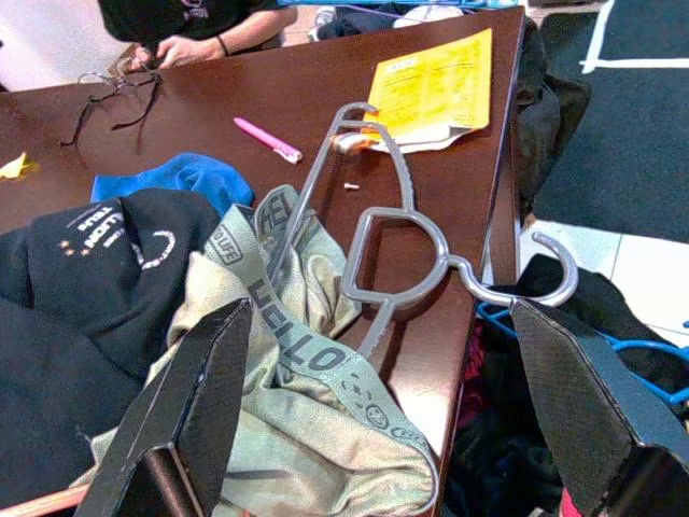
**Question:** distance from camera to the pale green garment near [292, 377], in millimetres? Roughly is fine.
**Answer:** 245

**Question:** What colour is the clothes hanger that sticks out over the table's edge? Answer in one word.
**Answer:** Grey

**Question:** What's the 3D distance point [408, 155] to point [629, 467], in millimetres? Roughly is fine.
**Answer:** 342

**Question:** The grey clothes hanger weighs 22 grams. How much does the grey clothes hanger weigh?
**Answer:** The grey clothes hanger weighs 22 grams.

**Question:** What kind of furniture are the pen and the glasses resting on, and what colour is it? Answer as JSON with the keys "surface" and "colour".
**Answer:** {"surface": "table", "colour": "brown"}

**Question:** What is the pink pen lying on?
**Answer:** The pink pen is lying on the table.

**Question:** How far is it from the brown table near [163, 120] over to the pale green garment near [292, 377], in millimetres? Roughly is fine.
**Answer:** 499

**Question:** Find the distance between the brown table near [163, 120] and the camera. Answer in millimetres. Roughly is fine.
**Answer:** 613

